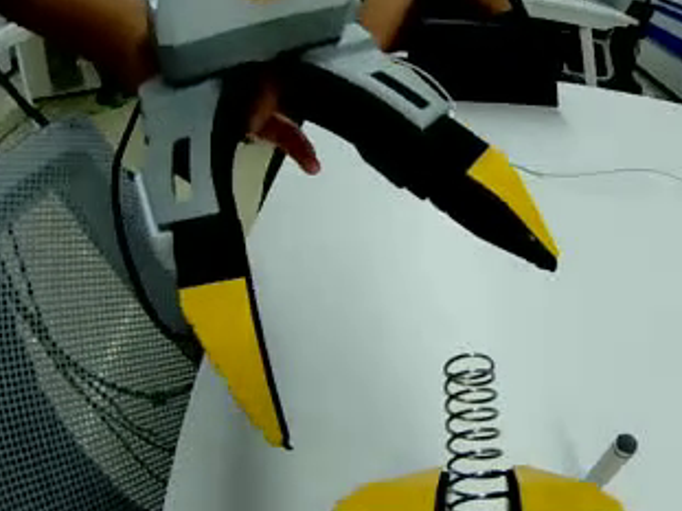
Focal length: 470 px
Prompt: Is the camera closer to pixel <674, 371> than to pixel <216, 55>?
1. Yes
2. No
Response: 2.

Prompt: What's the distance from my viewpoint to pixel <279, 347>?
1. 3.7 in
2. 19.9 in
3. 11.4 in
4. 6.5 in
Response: 3.

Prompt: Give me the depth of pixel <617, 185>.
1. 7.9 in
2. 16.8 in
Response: 2.

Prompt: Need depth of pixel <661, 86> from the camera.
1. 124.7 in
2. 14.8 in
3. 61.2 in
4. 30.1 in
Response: 1.

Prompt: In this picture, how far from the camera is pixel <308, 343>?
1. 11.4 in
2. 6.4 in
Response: 1.

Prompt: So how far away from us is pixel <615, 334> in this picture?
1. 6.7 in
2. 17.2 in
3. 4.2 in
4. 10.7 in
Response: 4.

